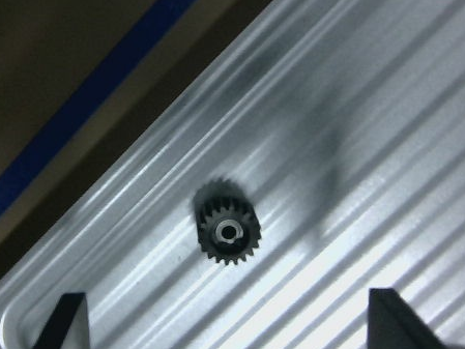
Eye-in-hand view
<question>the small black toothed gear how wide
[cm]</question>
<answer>2.1</answer>
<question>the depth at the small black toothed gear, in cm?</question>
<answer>16.4</answer>
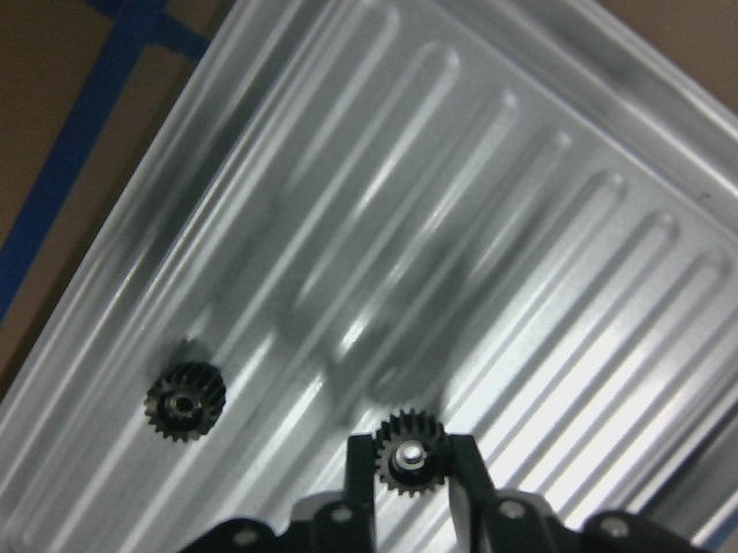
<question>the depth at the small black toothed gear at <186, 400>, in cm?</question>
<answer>15.9</answer>
